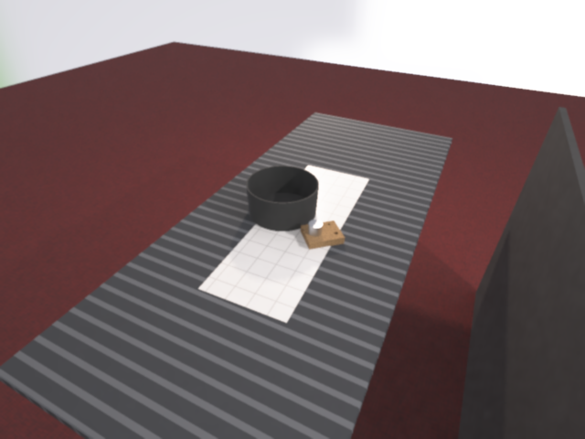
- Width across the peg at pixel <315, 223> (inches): 1.3 inches
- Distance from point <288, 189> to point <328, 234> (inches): 9.3 inches
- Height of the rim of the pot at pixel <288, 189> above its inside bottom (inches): 3.4 inches
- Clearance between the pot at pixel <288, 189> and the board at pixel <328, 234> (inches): 0.4 inches
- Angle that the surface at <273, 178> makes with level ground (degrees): 88 degrees
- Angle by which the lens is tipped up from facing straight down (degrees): 53 degrees
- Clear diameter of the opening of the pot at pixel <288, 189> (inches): 7.2 inches
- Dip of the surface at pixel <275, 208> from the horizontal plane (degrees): 89 degrees
